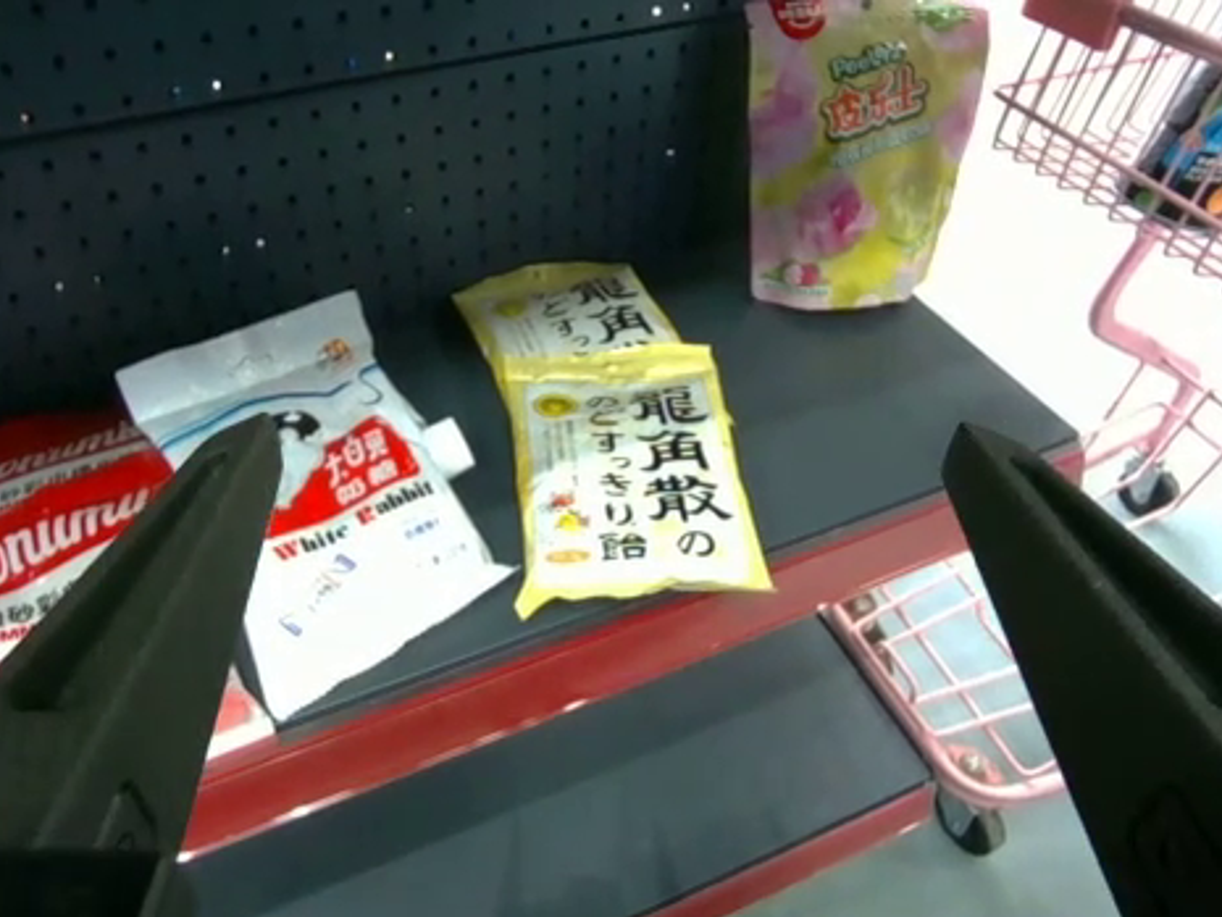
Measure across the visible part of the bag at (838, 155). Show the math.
Physical size ≈ 14.8 cm
Endpoints: (752, 155), (963, 155)
Size in the image = 963 - 752 = 211 px
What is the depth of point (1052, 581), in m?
0.10
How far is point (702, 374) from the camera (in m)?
0.54
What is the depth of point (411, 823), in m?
0.76
